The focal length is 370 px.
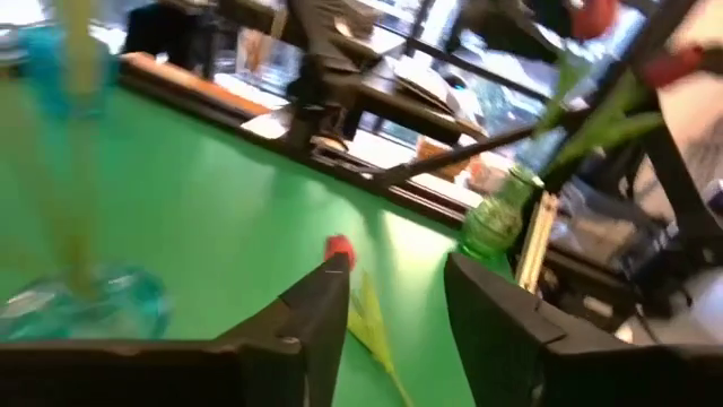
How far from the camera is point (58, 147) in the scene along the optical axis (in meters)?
0.412

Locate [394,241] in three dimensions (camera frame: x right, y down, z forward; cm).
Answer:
(4.0, 4.5, 48.8)

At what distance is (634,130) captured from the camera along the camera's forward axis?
38.8 centimetres

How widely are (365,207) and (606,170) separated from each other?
2.454 meters

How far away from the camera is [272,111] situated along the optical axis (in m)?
0.665

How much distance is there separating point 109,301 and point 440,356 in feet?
0.906

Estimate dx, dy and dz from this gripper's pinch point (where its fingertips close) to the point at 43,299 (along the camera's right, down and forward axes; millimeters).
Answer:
(-165, 25, 65)

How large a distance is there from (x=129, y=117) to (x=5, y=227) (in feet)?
0.869

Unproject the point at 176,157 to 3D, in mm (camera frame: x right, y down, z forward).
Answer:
(-246, -65, 476)

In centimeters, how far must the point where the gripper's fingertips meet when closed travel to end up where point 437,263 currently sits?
38.3

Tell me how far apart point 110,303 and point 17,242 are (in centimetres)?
19.2

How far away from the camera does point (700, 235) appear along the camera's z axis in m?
0.515

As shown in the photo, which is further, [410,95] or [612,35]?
[410,95]

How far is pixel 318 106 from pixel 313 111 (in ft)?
0.040

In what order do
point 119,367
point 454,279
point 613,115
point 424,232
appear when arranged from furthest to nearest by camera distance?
1. point 424,232
2. point 613,115
3. point 454,279
4. point 119,367

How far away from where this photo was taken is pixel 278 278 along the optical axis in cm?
35.9

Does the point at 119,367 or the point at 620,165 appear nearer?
the point at 119,367

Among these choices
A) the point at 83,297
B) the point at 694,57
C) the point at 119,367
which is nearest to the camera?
the point at 119,367

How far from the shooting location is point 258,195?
46.8 cm

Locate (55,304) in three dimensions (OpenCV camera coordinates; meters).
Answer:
(-0.148, 0.047, 0.174)

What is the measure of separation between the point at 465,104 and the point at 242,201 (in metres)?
0.793

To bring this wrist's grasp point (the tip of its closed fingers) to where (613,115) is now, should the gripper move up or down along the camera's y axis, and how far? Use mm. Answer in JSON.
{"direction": "up", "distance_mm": 121}

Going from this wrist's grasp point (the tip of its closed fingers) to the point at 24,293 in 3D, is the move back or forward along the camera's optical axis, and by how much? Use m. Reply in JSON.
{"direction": "forward", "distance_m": 0.067}

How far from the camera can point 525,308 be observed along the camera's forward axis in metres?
0.070

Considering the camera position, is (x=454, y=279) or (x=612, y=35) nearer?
(x=454, y=279)

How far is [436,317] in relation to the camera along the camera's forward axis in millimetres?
391

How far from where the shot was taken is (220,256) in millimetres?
357
